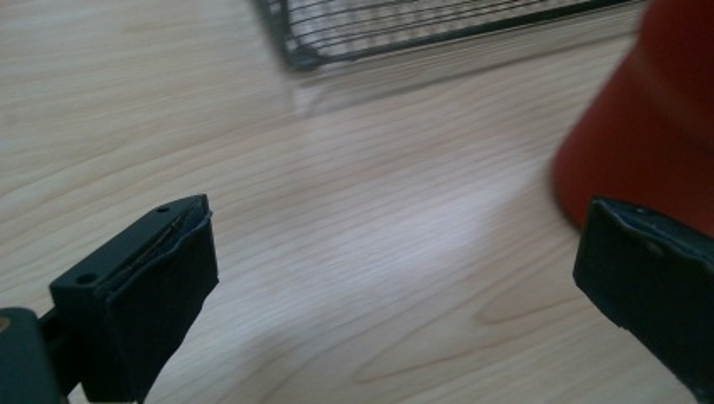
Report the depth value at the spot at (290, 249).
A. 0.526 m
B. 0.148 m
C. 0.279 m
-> B. 0.148 m
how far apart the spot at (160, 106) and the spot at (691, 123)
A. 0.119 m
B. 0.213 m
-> B. 0.213 m
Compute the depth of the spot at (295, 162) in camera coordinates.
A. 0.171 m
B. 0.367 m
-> A. 0.171 m
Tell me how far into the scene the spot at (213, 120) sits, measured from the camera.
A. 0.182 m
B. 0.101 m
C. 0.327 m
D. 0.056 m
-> A. 0.182 m
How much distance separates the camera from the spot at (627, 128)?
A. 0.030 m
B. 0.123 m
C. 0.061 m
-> B. 0.123 m
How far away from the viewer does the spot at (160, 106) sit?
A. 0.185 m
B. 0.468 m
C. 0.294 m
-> A. 0.185 m
